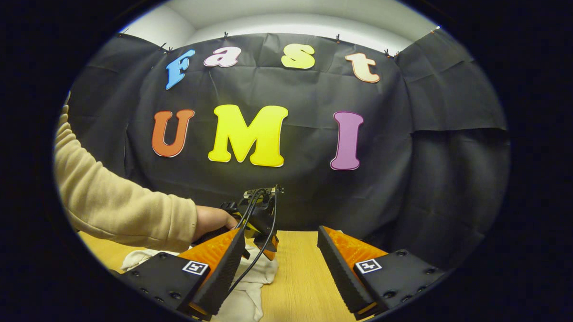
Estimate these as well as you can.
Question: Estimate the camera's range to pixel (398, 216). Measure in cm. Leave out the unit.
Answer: 66.2

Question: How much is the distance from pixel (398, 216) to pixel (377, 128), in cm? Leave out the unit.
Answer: 59.1

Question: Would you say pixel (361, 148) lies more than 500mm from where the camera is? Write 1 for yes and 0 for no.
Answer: 1

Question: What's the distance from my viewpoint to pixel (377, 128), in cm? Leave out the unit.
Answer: 68.8

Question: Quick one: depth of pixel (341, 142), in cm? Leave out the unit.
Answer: 68.2

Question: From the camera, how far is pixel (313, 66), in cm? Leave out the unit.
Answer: 72.3

